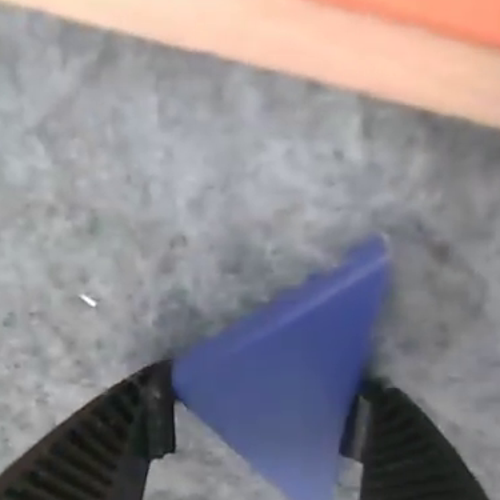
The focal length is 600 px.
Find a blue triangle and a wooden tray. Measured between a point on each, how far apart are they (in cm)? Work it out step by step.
Blue triangle: at (290, 366), depth ≈ 10.8 cm
Wooden tray: at (191, 28), depth ≈ 7.7 cm
Offset across the image ≈ 5.0 cm
Depth offset = 10.8 - 7.7 = 3.1 cm
Total distance = √(offset across the image² + depth offset²) = √(5.0² + 3.1²) = 5.9 cm
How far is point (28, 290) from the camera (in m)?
0.108
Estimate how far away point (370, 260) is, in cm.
10.0
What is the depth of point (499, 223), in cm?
9.9
